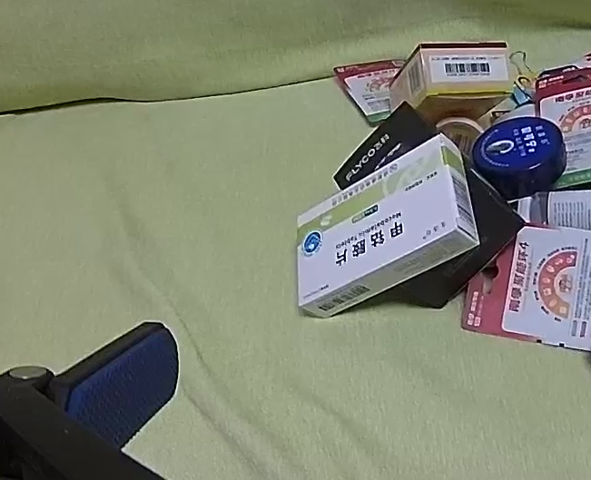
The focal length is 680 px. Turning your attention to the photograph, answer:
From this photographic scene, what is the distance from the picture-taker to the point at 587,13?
2.164ft

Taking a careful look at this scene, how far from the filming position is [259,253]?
1.594ft

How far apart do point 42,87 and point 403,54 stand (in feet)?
1.318

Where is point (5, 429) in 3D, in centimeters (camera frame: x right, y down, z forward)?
(-4.2, 2.8, 8.9)

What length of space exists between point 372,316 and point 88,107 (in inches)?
17.70

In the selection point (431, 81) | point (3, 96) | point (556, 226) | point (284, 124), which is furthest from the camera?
point (3, 96)

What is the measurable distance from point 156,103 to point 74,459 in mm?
652

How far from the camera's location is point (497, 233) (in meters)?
0.395

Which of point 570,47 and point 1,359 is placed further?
point 570,47

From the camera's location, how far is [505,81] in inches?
19.25

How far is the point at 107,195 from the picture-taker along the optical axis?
575 mm

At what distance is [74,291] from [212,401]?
0.520ft

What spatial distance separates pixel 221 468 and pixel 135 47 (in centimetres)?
46.8

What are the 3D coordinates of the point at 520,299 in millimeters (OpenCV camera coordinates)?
(138, 39, 402)

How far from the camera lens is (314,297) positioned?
0.412m

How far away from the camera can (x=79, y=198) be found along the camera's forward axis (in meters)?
0.579

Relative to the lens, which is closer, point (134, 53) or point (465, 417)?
point (465, 417)

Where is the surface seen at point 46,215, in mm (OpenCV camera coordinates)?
(-219, -17, 567)

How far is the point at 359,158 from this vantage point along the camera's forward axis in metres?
0.479

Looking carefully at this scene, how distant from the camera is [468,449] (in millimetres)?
342

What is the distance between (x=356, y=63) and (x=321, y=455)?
436 millimetres

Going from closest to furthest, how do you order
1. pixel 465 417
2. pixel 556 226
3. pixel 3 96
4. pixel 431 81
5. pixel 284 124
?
pixel 465 417 → pixel 556 226 → pixel 431 81 → pixel 284 124 → pixel 3 96

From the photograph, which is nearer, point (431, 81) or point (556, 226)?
point (556, 226)
